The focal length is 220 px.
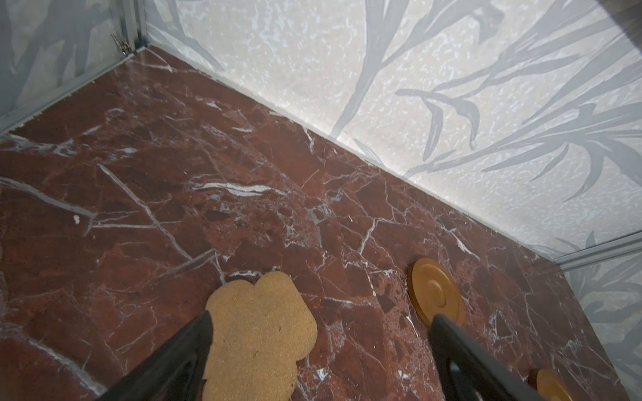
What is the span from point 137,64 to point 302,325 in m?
0.418

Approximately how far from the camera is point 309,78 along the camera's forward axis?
420 mm

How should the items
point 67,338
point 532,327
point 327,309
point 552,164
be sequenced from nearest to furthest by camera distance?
point 67,338 → point 327,309 → point 532,327 → point 552,164

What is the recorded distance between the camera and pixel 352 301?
0.298 metres

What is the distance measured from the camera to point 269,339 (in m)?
0.229

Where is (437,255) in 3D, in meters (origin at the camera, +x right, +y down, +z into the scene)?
(0.225, 0.099, 0.430)

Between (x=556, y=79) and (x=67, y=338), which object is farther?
(x=556, y=79)

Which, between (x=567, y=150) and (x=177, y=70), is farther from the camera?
(x=567, y=150)

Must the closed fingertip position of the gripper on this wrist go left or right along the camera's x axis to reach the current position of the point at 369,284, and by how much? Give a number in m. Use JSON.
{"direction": "right", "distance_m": 0.072}

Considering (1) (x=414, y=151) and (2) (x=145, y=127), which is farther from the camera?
(1) (x=414, y=151)

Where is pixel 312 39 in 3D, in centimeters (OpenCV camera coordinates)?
(-1.3, -25.0, 37.6)

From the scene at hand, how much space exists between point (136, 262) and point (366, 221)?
310mm

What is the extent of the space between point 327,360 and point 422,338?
0.509 feet

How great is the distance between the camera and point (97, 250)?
0.685ft

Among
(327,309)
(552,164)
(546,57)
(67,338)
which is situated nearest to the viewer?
(67,338)

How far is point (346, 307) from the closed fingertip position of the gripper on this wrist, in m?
0.214

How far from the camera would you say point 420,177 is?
55.1 cm

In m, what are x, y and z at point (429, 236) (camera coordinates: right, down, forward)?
(0.217, 0.069, 0.447)

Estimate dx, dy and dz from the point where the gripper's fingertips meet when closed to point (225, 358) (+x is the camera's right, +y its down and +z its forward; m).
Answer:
(-0.086, 0.085, 0.112)

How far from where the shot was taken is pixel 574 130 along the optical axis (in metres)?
0.431

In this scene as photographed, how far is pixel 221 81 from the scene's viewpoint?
0.410 m

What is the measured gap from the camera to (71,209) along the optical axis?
215 mm

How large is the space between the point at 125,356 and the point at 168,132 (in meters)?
0.241

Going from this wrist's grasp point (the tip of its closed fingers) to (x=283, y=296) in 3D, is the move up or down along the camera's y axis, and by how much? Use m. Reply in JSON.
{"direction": "down", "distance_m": 0.051}

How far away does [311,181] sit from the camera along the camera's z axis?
0.378m

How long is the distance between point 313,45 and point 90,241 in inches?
15.22

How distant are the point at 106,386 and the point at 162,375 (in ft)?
0.579
